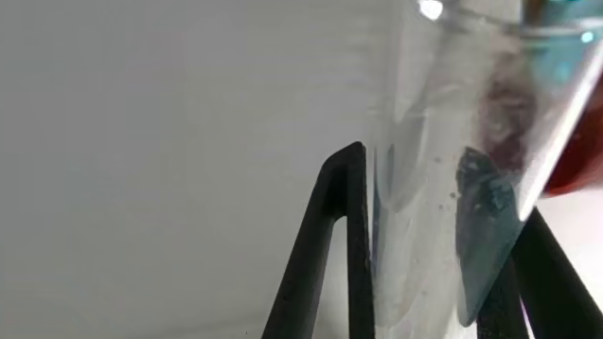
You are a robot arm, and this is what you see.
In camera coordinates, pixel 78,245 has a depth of 18.9 inches.
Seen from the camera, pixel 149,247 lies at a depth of 20.3 inches.
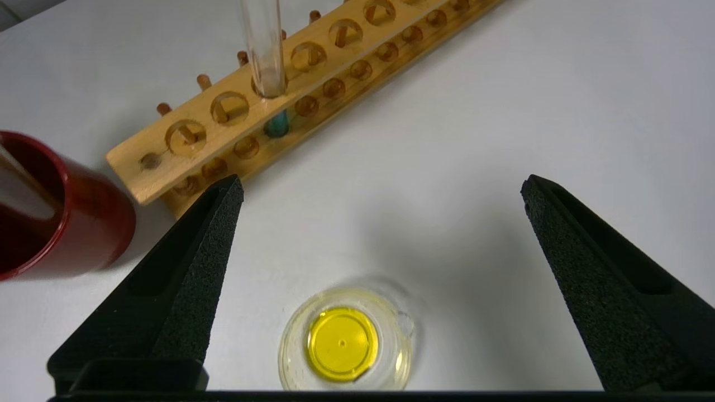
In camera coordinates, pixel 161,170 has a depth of 7.9 inches.
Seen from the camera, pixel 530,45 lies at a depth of 13.9 inches.
